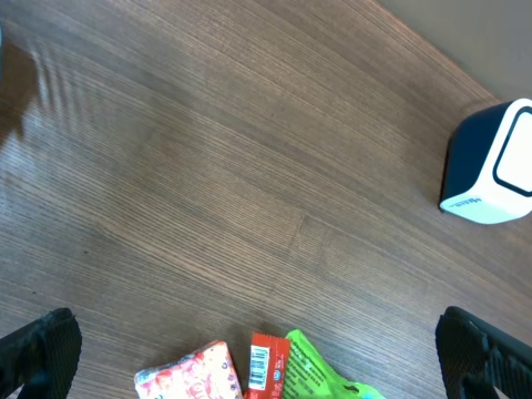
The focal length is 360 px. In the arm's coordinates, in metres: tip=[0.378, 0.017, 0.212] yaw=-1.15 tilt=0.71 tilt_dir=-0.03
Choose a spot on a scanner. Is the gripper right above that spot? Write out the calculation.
Scanner: at (509, 164)
Going straight down, the gripper lands at: (167, 281)
Offset right in the image: about 0.333 m
Offset up in the image: about 0.117 m
Image right, in the arm's axes = (cos(yaw), sin(yaw)) = (cos(-1.15), sin(-1.15)) = (0.408, -0.913)
Image up, in the arm's axes = (-sin(yaw), cos(yaw)) = (0.913, 0.408)
Move = offset right * image right + offset up * image up = 0.333 * (0.408, -0.913) + 0.117 * (0.913, 0.408) = (0.243, -0.256) m
Target = tip + move = (0.378, 0.017) + (0.243, -0.256) = (0.621, -0.239) m
Length of the move = sqrt(0.243^2 + (-0.256)^2) = 0.353 m
Lined up (within 0.02 m)? 0.353 >= 0.02, so no
